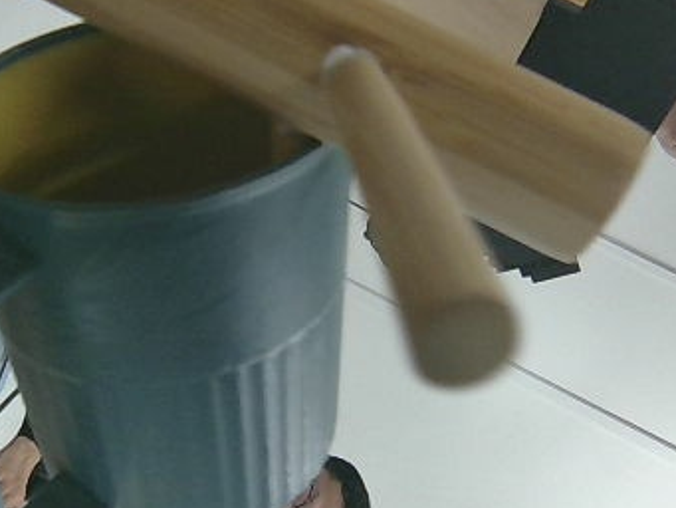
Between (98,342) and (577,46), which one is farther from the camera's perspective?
(577,46)

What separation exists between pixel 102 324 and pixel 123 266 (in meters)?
0.013

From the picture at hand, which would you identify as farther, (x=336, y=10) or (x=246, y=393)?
(x=246, y=393)

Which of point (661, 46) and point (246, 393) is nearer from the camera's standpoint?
point (246, 393)

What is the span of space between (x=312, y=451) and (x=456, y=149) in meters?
0.084

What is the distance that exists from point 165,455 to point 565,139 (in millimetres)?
92

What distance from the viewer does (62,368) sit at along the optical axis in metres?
0.160

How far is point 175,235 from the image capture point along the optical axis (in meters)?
0.142

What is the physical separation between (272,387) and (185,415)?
17 mm

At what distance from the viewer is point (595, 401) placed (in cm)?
254.2

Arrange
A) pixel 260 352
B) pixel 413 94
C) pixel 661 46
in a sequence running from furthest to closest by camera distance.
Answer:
1. pixel 661 46
2. pixel 260 352
3. pixel 413 94

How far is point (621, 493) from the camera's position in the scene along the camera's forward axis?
2.608 meters

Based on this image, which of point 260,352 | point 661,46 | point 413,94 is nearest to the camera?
point 413,94

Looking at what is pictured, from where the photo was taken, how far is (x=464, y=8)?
93.4 cm

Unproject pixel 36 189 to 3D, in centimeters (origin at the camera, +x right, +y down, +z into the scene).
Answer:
(-6.1, -1.3, 18.3)

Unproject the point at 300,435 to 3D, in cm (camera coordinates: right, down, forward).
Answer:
(-0.8, 3.7, 18.9)

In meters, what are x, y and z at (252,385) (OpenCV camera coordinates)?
(-0.016, 0.024, 0.168)

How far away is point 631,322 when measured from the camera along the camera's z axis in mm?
2448

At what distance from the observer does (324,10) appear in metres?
0.146

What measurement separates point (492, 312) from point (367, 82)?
6.3 centimetres

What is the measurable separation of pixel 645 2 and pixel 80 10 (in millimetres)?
834

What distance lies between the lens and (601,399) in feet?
8.316

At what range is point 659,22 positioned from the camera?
0.901m
